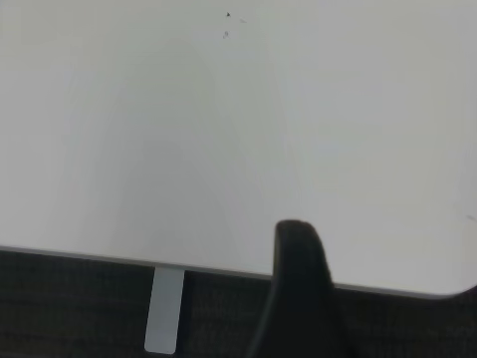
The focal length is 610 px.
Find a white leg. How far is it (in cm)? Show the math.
Location: (161, 335)
Endpoints: (149, 309), (180, 312)
Apparent size = sqrt((180 - 149)^2 + (312 - 309)^2) = 31 px
Real size: about 6.5 cm
Depth = focal length * real size / apparent size = 610 * 6.5 / 31 = 127.9 cm
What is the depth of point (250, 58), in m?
0.566
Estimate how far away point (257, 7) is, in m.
0.590
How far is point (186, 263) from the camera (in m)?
0.486
